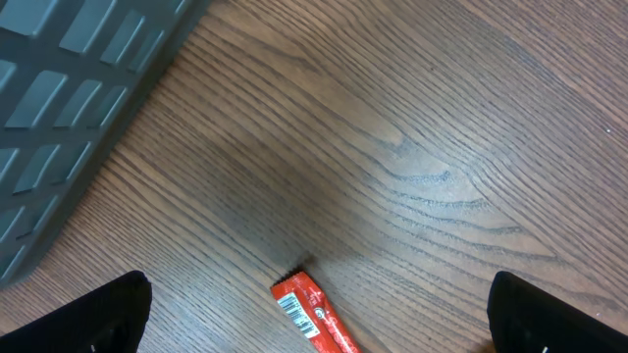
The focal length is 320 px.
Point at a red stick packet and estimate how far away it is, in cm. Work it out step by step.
Pixel: (297, 293)
Edges: (301, 331), (331, 306)
Size in pixels = sqrt((331 - 301)^2 + (331 - 306)^2) = 39 px
Actual size ≈ 2.7 cm
Depth = focal length * actual size / size in pixels = 320 * 2.7 / 39 = 22.2 cm
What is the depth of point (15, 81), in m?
0.114
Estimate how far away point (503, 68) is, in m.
0.211
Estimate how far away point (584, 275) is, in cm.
22.0
